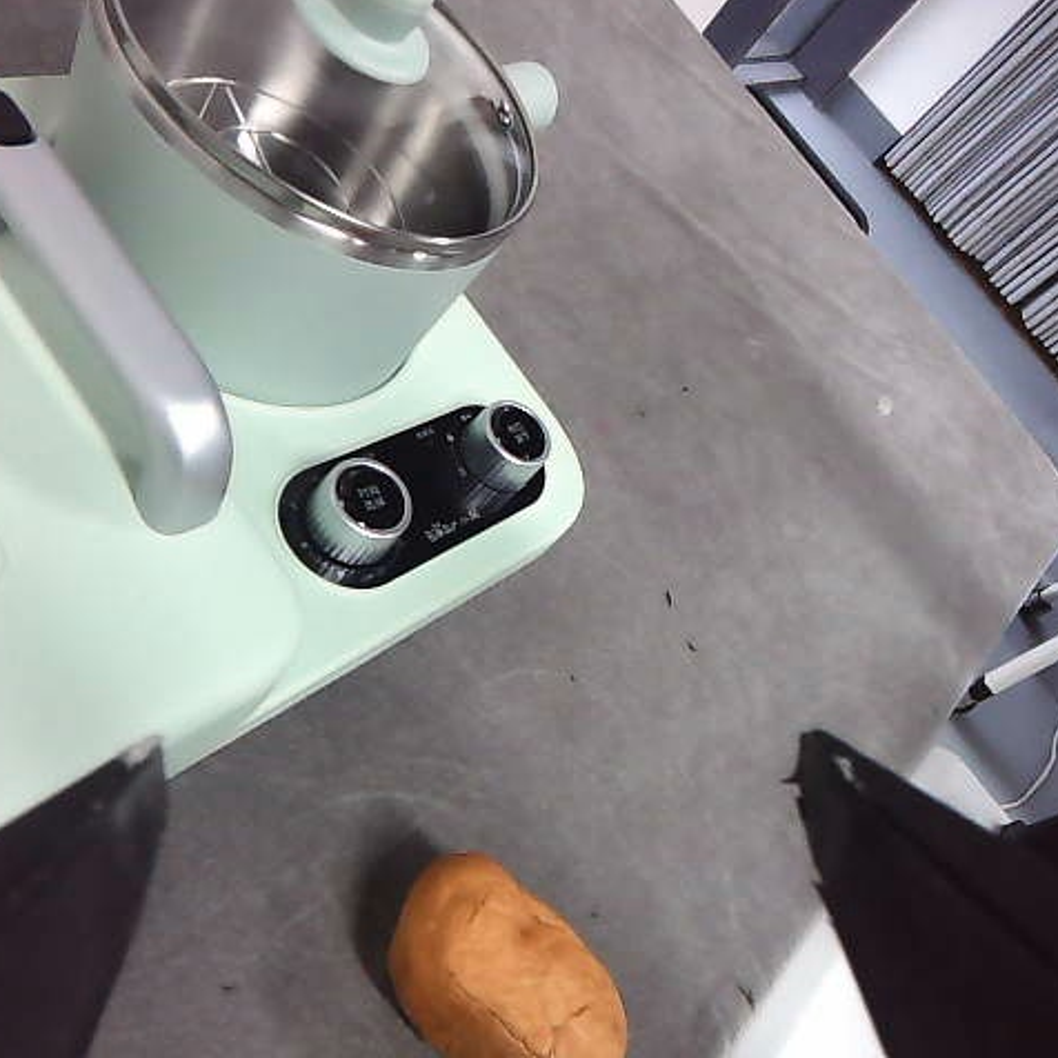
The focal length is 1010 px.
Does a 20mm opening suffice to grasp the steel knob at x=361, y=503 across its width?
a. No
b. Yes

a

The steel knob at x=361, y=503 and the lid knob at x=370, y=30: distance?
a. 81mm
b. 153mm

b

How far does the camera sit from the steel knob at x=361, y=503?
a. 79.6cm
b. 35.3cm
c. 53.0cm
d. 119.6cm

b

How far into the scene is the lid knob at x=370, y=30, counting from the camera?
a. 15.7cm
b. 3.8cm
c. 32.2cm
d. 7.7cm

c

